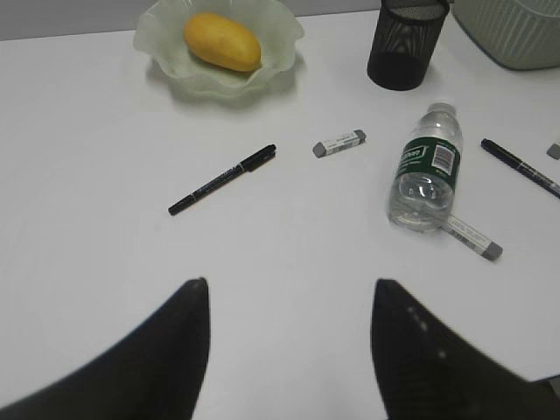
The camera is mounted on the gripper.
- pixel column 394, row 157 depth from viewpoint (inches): 19.8
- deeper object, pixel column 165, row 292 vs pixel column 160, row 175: pixel column 160, row 175
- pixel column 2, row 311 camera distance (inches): 14.6
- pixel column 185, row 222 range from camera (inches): 17.1
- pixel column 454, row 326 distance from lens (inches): 14.9
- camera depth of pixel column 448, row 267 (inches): 16.3
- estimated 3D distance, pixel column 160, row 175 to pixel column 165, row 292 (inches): 5.6
